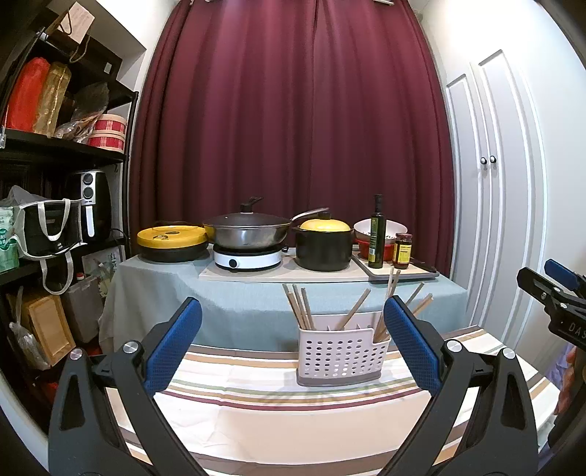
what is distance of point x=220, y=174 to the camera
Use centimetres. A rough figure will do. 109 centimetres
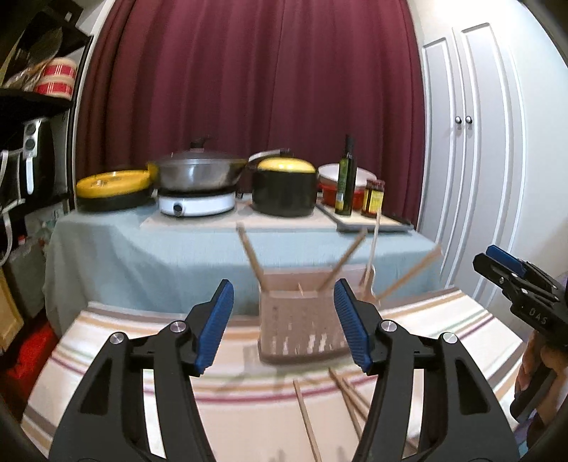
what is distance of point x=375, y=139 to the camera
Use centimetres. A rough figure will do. 98 centimetres
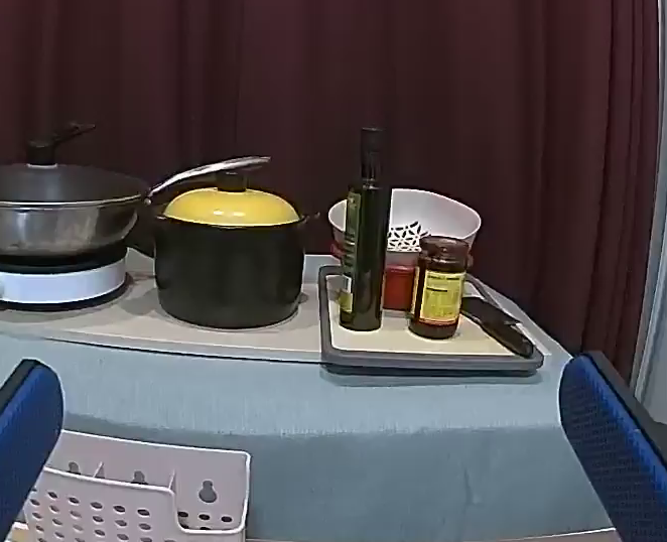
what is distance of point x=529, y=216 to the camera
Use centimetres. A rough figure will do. 116 centimetres
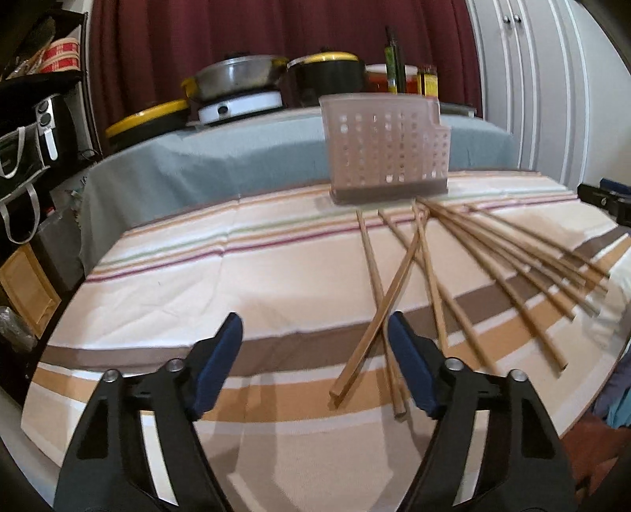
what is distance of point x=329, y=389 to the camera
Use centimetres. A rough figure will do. 13 centimetres
